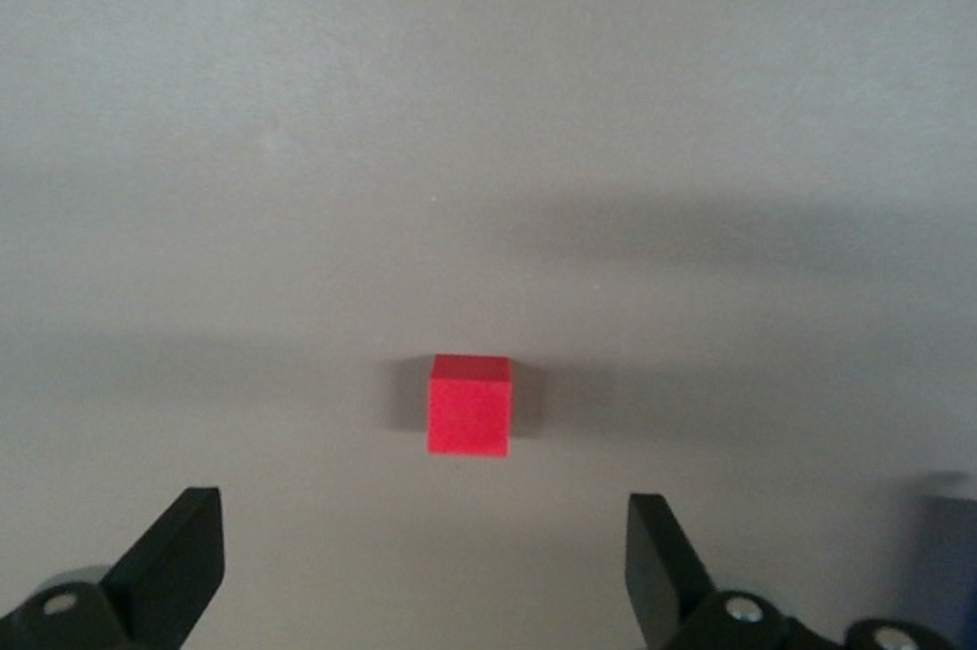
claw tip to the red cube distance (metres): 0.117
